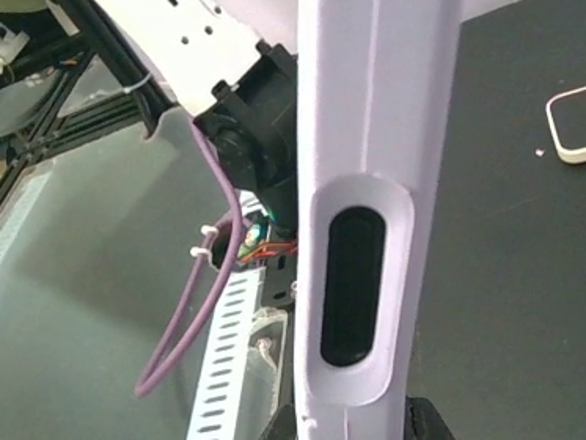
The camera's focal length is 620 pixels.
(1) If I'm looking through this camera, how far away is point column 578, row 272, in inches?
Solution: 15.0in.
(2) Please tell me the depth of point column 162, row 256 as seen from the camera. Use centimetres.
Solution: 60.9cm.
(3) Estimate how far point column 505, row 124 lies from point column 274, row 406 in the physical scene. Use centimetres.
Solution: 29.8cm.
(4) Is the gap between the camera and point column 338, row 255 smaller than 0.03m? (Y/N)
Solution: N.
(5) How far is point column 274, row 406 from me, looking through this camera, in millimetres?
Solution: 419mm.
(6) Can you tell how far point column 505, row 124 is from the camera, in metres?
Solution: 0.512m.
